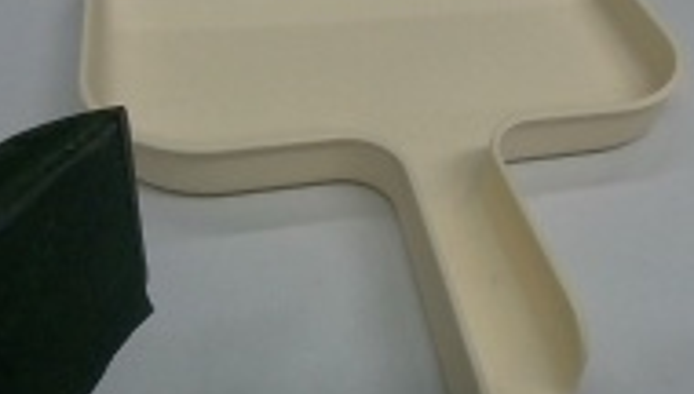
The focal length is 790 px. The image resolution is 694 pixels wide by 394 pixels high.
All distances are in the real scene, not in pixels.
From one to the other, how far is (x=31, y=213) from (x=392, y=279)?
0.417ft

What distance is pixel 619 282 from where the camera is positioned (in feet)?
0.638

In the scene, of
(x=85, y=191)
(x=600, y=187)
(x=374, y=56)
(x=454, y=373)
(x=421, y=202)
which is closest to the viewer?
(x=85, y=191)

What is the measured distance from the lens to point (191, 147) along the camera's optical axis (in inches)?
7.85

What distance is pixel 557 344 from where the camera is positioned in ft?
0.579

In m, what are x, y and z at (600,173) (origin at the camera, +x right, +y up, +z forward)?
(0.073, 0.007, 0.219)

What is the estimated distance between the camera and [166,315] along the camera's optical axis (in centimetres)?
18.6

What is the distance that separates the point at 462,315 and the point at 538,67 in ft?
0.362

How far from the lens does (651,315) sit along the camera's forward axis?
18.8 cm

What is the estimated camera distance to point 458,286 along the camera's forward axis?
19.0 cm

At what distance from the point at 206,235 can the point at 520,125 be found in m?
0.087

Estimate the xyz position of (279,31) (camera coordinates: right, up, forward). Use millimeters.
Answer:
(-21, 54, 256)

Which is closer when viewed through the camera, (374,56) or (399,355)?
(399,355)

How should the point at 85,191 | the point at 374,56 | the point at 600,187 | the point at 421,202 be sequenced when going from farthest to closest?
the point at 374,56 > the point at 600,187 > the point at 421,202 > the point at 85,191

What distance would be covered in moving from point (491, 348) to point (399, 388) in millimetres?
22

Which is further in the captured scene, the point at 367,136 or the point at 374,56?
the point at 374,56

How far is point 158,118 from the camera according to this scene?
0.740 feet

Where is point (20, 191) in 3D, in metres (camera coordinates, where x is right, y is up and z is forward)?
(-0.028, 0.001, 0.074)

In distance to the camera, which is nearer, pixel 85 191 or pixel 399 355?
pixel 85 191

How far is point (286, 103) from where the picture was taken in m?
0.232

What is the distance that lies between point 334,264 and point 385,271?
12 millimetres

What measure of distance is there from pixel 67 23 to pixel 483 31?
0.437ft

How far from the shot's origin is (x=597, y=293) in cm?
19.2
